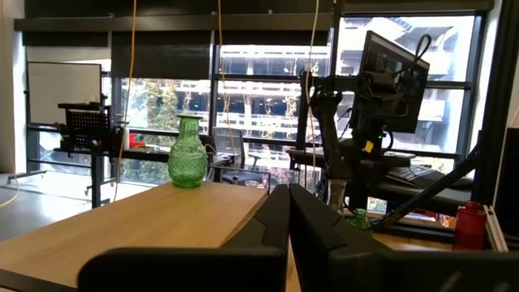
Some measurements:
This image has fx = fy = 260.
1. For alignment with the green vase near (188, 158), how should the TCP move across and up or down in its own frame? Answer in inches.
The gripper should go 6 inches left and 5 inches down.
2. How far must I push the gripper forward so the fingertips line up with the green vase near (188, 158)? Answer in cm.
Roughly 35 centimetres.
